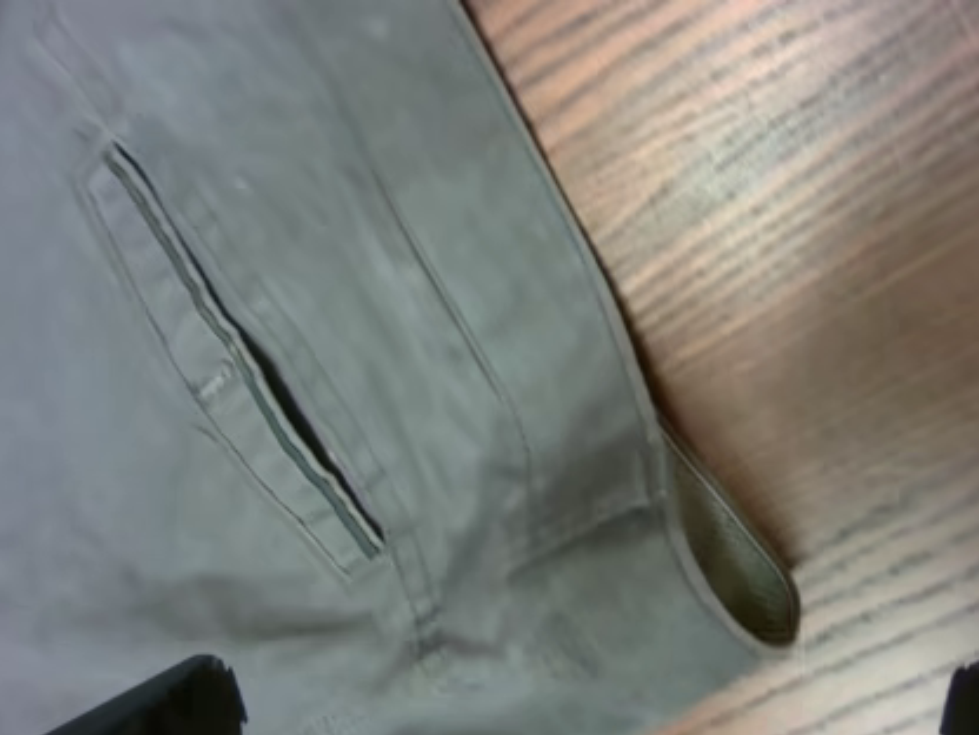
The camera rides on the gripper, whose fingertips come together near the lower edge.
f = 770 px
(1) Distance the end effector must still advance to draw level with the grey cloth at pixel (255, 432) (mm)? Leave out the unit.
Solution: 134
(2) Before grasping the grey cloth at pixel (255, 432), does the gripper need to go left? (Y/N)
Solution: Y
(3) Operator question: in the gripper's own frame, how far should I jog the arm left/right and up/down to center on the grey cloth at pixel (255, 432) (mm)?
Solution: left: 102, then down: 27
